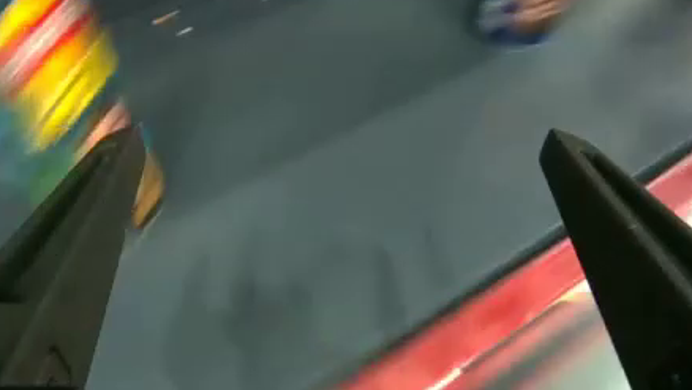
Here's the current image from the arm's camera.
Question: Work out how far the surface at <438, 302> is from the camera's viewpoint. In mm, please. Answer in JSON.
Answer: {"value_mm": 299}

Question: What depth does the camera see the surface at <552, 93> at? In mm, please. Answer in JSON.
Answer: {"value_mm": 390}

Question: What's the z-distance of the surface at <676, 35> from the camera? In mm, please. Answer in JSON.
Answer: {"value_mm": 424}

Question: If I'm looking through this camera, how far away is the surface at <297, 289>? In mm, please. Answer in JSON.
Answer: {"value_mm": 302}

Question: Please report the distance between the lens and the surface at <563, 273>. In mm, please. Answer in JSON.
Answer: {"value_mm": 317}

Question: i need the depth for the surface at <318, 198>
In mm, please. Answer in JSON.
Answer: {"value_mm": 337}

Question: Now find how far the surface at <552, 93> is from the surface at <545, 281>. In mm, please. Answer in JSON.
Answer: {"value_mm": 151}

